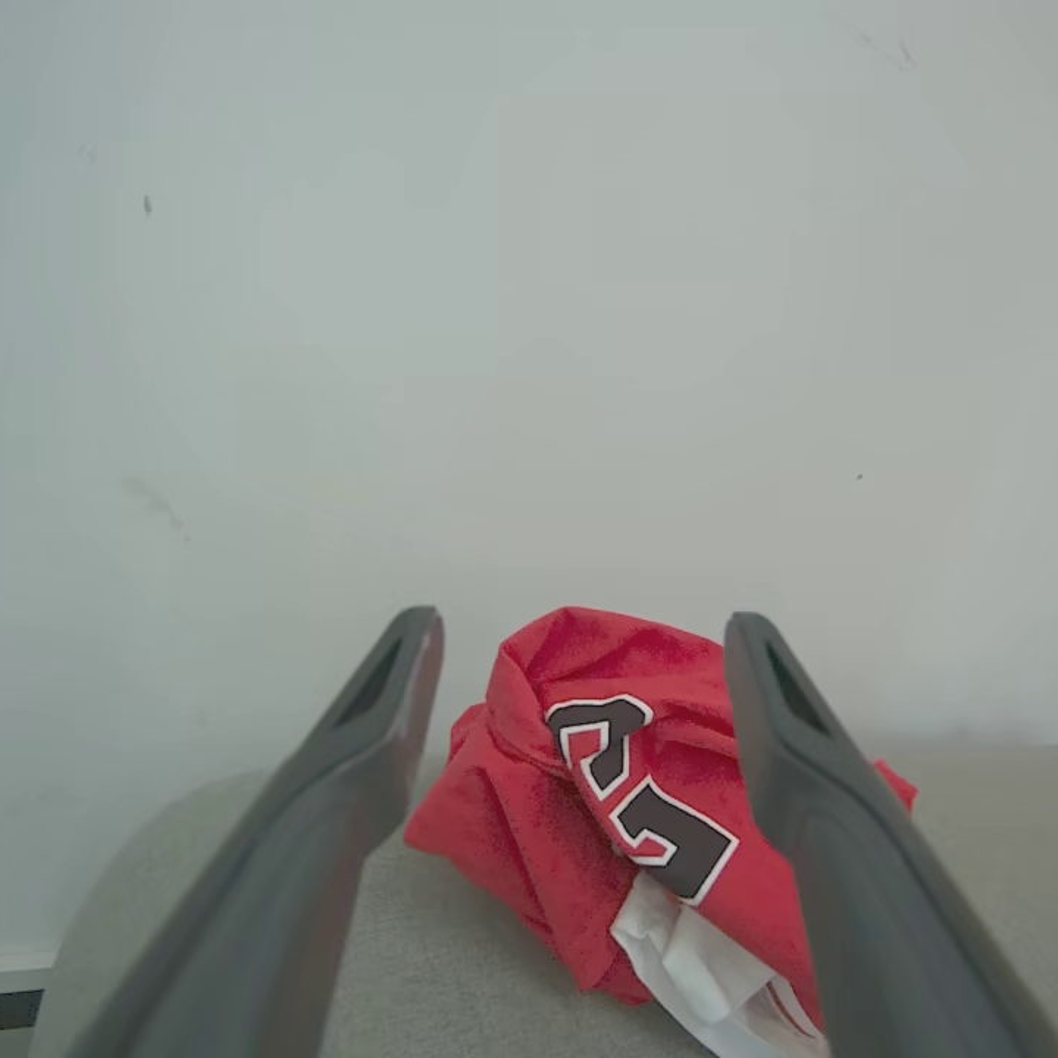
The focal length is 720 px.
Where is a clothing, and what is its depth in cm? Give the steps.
Pixel: (588, 791)
Endpoints: (604, 990), (654, 623)
Size in the image = √((654 - 604)² + (990 - 623)²) = 370 px
True size ≈ 14.5 cm
Distance from the camera = focal length · true size / size in the image = 720 · 14.5 / 370 = 28.2 cm
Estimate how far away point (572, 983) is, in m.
0.283
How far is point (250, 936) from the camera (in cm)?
6.0
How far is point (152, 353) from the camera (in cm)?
39.5
